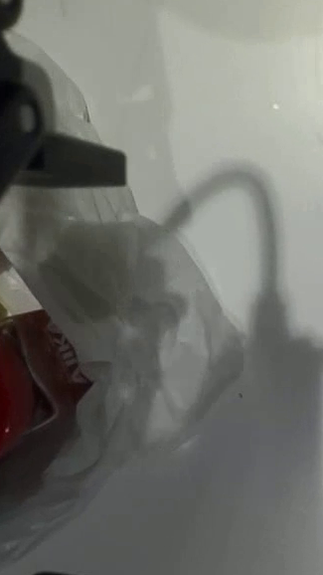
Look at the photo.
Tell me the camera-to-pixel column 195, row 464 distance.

33.5 centimeters.

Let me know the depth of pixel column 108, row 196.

32.9 centimeters.

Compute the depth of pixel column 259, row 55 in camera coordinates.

31.5 centimeters.

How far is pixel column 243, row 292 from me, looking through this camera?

32.4 centimeters.

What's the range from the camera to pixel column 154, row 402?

30.6 centimeters.

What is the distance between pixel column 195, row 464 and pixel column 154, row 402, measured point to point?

4.7 centimeters.

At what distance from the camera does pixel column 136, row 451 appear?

33.5 centimeters.

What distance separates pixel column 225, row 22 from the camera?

31.7 centimeters.

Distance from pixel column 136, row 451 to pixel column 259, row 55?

18.5 centimeters.

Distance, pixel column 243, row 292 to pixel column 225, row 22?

12.1 centimeters.

